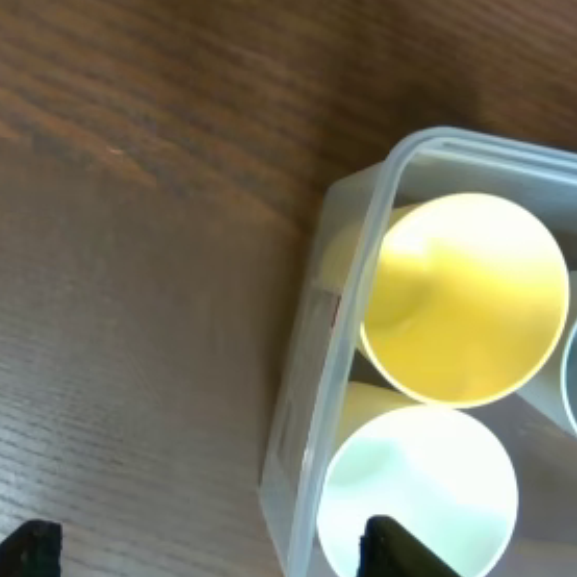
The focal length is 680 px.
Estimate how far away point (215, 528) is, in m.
0.329
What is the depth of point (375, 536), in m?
0.085
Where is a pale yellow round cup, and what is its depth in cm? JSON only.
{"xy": [469, 294], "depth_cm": 28.4}
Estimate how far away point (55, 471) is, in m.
0.315
